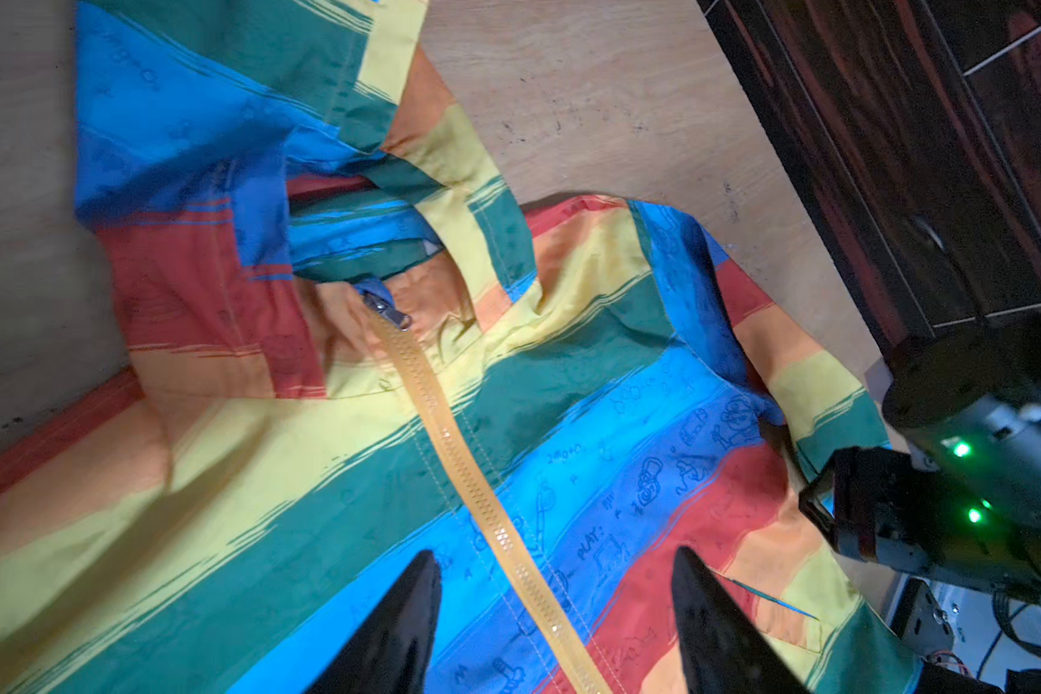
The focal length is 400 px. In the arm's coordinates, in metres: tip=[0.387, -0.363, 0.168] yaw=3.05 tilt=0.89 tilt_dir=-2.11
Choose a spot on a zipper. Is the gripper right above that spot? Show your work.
Zipper: pixel (390, 323)
Going straight down, the gripper lands at: (418, 514)
Error right in the picture: about -0.025 m
Error up in the picture: about 0.097 m
Picture right, in the arm's axes = (cos(yaw), sin(yaw)) = (cos(3.05), sin(3.05)) = (-0.996, 0.091)
Picture up, in the arm's axes = (-sin(yaw), cos(yaw)) = (-0.091, -0.996)
Move = error right * picture right + error up * picture up = -0.025 * (-0.996, 0.091) + 0.097 * (-0.091, -0.996) = (0.016, -0.099) m
Goal = tip + move = (0.387, -0.363) + (0.016, -0.099) = (0.403, -0.462) m
Length of the move = sqrt(0.016^2 + (-0.099)^2) = 0.100 m
Lined up (within 0.02 m)? 0.100 >= 0.02, so no
